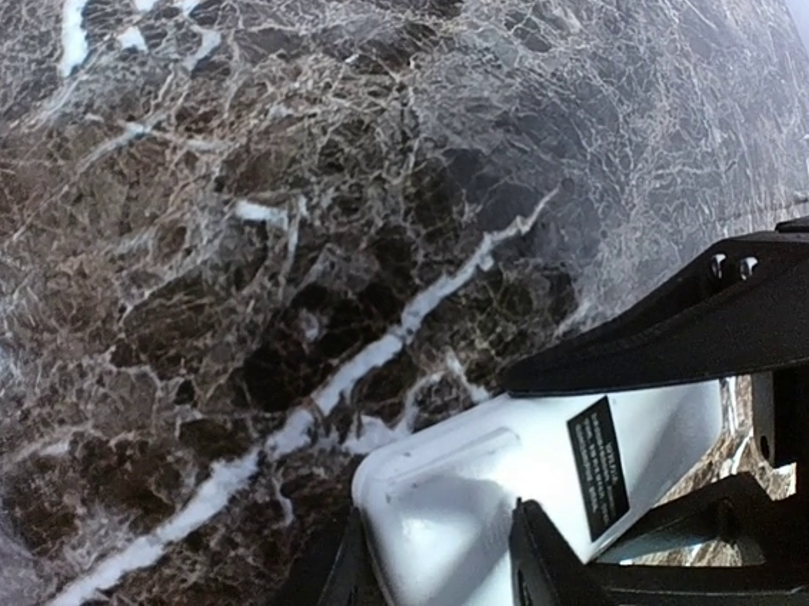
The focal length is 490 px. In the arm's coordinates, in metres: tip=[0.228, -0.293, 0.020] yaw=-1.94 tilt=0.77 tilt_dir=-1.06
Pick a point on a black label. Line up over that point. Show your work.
Black label: at (592, 435)
Going straight down, the gripper lands at: (438, 524)
Offset right in the picture ≈ 0.044 m
Offset up in the picture ≈ 0.014 m
Picture right, in the arm's axes = (cos(yaw), sin(yaw)) = (cos(-1.94), sin(-1.94)) = (-0.361, -0.933)
Picture up, in the arm's axes = (-sin(yaw), cos(yaw)) = (0.933, -0.361)
Move = offset right · picture right + offset up · picture up = 0.044 · (-0.361, -0.933) + 0.014 · (0.933, -0.361) = (-0.003, -0.046) m
Target = tip + move = (0.228, -0.293) + (-0.003, -0.046) = (0.225, -0.339) m
Length of the move = √((-0.003)² + (-0.046)²) = 0.046 m
Lined up already (within 0.02 m)? 0.046 ≥ 0.02, so no
